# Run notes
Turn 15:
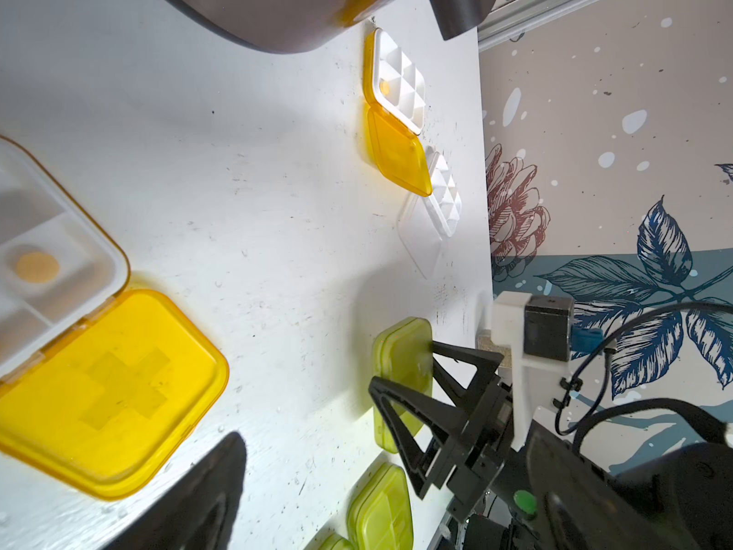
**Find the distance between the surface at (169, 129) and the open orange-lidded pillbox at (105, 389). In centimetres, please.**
12.3 centimetres

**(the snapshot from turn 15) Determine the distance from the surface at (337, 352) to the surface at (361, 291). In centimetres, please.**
5.6 centimetres

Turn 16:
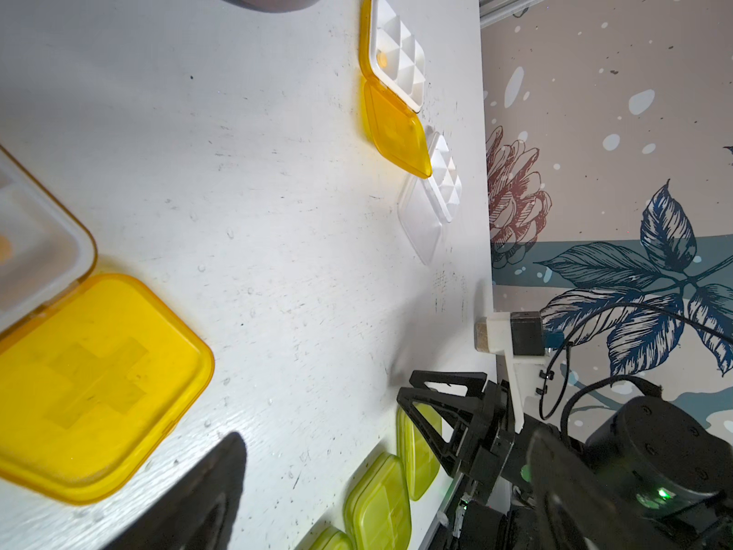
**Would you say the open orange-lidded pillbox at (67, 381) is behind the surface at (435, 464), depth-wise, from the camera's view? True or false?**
false

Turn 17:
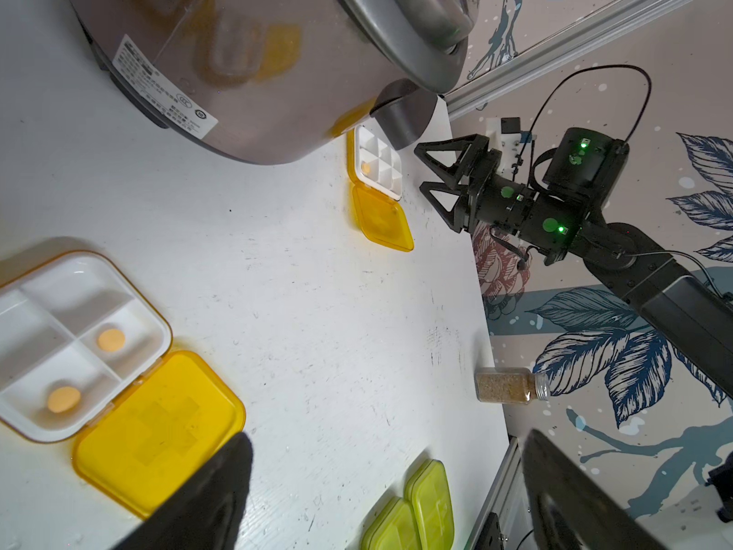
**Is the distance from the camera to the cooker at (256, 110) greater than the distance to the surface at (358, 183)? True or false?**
false

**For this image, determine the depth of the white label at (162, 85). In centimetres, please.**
16.8 centimetres

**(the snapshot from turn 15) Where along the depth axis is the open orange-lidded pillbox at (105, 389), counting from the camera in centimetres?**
14.8 centimetres

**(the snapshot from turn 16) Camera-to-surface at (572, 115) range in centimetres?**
51.2 centimetres

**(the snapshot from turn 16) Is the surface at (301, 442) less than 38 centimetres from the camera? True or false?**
true

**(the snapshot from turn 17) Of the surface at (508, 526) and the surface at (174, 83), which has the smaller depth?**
the surface at (174, 83)

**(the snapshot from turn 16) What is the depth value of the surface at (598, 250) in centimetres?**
51.7 centimetres

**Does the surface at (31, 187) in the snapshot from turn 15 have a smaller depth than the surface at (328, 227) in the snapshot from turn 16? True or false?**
true

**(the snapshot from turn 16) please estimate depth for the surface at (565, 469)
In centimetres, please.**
7.5 centimetres

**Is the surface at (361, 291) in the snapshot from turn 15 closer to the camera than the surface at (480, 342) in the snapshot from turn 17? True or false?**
true

